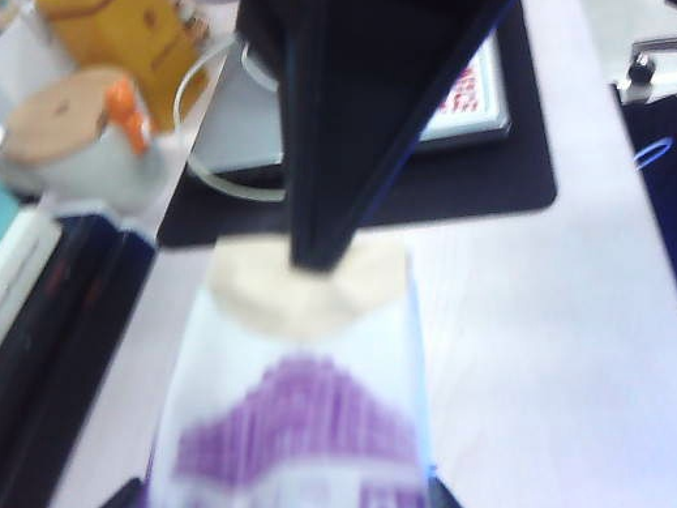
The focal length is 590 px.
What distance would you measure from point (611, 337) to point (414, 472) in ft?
0.734

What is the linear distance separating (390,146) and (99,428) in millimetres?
270

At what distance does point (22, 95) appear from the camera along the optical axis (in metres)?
0.453

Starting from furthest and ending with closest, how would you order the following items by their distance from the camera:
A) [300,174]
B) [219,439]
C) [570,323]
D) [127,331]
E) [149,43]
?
[149,43] → [127,331] → [570,323] → [300,174] → [219,439]

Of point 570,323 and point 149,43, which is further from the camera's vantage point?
point 149,43

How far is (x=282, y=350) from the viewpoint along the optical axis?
111mm

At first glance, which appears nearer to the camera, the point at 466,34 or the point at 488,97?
the point at 466,34

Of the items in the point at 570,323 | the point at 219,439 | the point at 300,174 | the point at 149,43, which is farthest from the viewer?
the point at 149,43

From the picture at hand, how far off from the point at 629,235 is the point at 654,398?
3.77 inches

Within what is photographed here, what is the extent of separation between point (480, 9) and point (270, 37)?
2.23 inches

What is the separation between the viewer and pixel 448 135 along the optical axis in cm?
38.2

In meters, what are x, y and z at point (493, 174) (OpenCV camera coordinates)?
(0.098, -0.050, 0.372)

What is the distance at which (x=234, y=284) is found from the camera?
0.126 meters

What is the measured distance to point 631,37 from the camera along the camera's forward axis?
1714mm

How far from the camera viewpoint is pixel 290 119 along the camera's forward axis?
0.462 feet

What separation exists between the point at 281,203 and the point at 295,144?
0.276 meters

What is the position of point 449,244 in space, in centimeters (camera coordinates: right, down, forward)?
(6.5, -0.5, 34.7)

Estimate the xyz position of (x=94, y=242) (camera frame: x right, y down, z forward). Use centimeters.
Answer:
(-15.3, -0.7, 37.4)

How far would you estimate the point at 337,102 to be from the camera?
137mm

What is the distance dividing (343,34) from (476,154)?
26.7 cm

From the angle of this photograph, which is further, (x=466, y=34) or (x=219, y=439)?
(x=466, y=34)

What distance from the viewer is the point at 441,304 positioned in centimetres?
32.0

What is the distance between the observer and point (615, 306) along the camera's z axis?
0.292m
